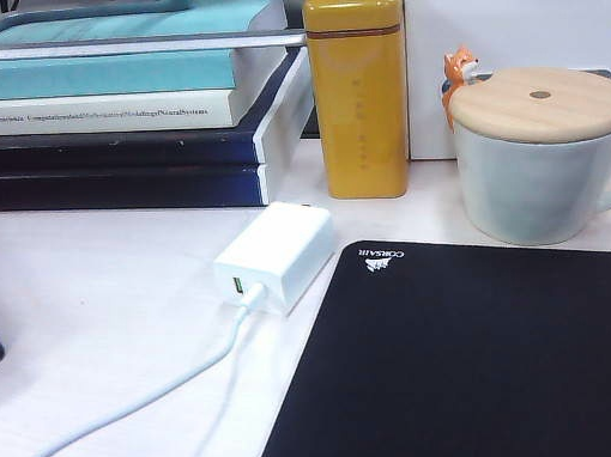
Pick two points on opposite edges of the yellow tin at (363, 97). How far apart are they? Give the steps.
Physical span ≈ 6.1 cm
Edges: (315, 100), (406, 96)
Span in pixels = √((406 − 315)² + (100 − 96)²) = 91 px
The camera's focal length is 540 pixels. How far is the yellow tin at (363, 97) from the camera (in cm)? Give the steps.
Distance from the camera = focal length × physical span ÷ span in pixels = 540 × 6.1 ÷ 91 = 36.2 cm
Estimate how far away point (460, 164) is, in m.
0.342
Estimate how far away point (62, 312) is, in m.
0.323
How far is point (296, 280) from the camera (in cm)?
31.2
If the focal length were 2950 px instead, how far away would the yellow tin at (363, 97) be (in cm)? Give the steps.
Distance from the camera = focal length × physical span ÷ span in pixels = 2950 × 6.1 ÷ 91 = 197.7 cm
